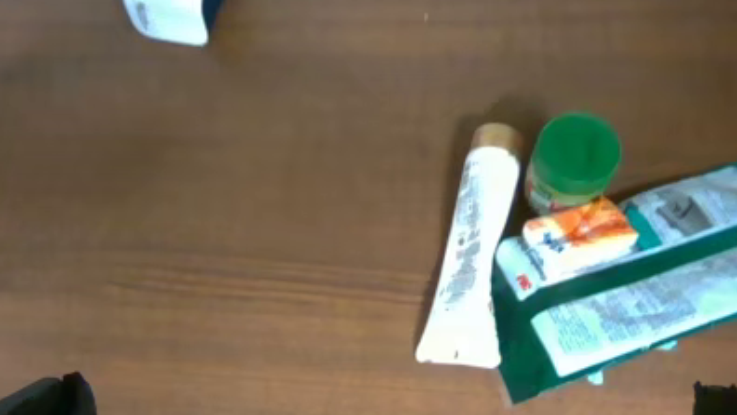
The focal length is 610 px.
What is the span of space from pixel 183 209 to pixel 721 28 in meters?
0.582

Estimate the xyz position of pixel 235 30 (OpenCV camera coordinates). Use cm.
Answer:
(-14.7, -19.6, 66.7)

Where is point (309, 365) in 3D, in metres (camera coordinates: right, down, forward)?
(-0.049, 0.133, 0.512)

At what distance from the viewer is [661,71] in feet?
1.990

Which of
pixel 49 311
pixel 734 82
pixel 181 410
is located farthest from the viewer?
pixel 734 82

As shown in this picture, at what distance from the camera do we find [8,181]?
2.001ft

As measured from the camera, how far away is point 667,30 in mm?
626

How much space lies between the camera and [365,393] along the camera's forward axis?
1.638 ft

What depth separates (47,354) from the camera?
1.751 ft

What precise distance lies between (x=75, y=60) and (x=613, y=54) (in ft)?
1.906

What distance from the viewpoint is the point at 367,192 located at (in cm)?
57.4

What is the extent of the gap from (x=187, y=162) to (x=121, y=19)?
0.707 feet

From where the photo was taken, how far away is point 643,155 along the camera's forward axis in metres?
0.570

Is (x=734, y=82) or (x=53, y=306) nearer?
(x=53, y=306)

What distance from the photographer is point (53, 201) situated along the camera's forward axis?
59.6 cm

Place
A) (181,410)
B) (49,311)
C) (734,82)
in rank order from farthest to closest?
(734,82) → (49,311) → (181,410)

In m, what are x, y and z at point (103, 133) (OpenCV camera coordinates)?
(-0.274, -0.077, 0.625)

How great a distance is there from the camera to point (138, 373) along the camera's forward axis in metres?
0.521

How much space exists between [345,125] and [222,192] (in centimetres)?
13.8

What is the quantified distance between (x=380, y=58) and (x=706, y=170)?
1.105 feet

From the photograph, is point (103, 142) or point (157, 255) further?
point (103, 142)

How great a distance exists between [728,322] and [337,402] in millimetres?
333
